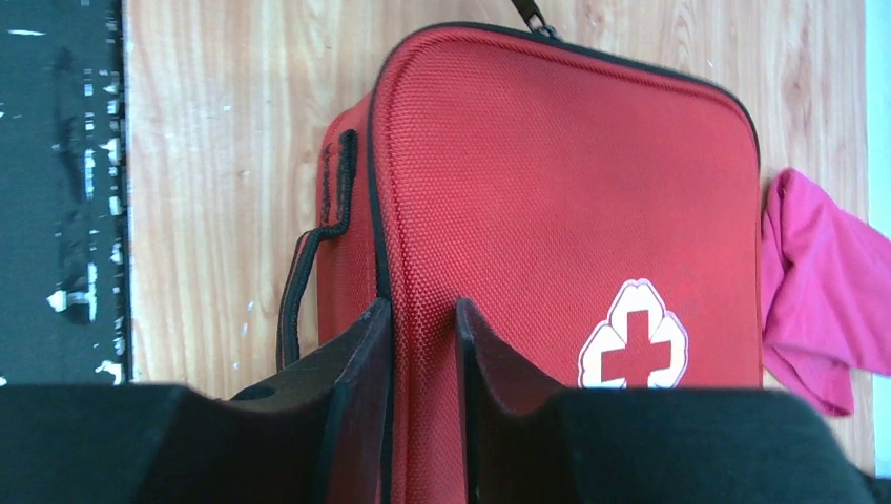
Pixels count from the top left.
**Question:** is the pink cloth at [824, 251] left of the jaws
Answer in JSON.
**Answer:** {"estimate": false}

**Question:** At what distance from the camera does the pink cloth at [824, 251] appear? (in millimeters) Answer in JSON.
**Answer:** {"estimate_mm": 409}

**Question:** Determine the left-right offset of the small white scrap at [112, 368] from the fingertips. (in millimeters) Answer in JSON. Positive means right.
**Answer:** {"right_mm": -130}

